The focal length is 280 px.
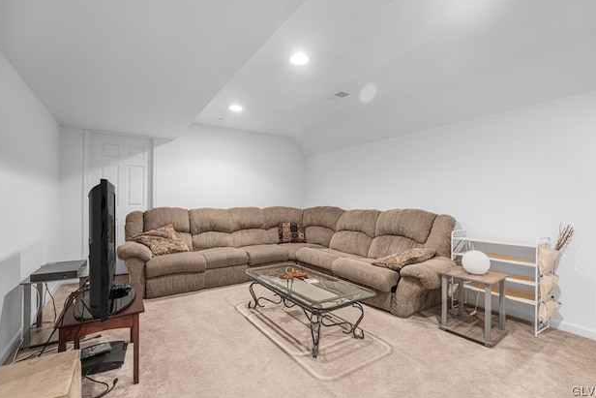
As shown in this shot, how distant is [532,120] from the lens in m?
2.82

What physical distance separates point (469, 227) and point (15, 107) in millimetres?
4578

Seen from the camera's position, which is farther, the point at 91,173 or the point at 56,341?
the point at 91,173

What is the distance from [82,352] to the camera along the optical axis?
2010 millimetres

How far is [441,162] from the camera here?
3.62m

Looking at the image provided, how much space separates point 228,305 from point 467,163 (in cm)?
322

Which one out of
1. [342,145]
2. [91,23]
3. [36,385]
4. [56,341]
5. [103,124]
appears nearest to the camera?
[36,385]

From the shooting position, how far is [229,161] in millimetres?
5113

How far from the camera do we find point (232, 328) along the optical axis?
2526 millimetres

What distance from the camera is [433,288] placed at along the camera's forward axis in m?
2.71

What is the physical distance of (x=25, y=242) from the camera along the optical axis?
2469 mm

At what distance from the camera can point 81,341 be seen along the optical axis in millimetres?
2290

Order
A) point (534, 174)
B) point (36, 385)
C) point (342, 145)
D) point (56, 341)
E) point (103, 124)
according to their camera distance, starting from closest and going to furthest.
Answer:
point (36, 385) < point (56, 341) < point (534, 174) < point (103, 124) < point (342, 145)

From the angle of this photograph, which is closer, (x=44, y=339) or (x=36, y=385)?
(x=36, y=385)

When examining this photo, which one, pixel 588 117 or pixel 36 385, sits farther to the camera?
pixel 588 117

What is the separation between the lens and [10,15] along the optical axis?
152 centimetres

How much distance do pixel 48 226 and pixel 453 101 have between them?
493 cm

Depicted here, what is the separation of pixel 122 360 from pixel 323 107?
140 inches

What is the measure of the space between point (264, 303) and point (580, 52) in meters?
3.65

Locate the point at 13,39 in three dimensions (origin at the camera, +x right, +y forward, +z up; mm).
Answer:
(-1806, 1747, 1013)

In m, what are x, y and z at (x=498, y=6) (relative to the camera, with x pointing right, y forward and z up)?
(1.31, 1.81, 1.26)

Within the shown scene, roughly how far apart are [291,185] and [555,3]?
461cm

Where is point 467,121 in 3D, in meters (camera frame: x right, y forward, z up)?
(2.03, 3.34, 0.93)
